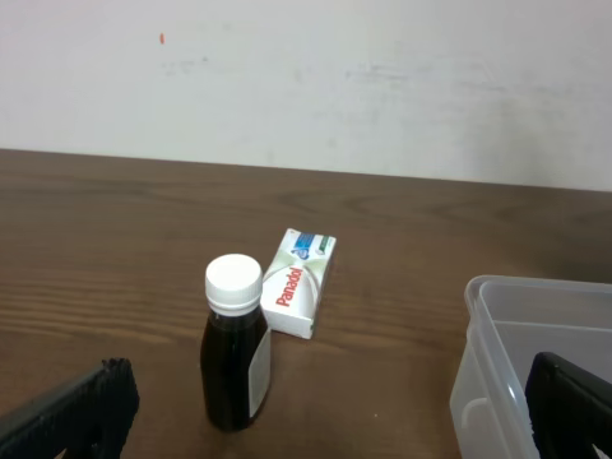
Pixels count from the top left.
**What's the distance to point (75,64) from the camera position?
(A) 556 millimeters
(B) 304 millimeters**
A

**How far away does point (84,217) sit from the point where this was shot?
(A) 77 millimeters
(B) 474 millimeters
(C) 141 millimeters
(D) 258 millimeters**
B

**In the actual world, point (84,217) is how far from point (319,42)?
(A) 539 millimeters
(B) 830 millimeters
(C) 351 millimeters
(D) 228 millimeters**
C

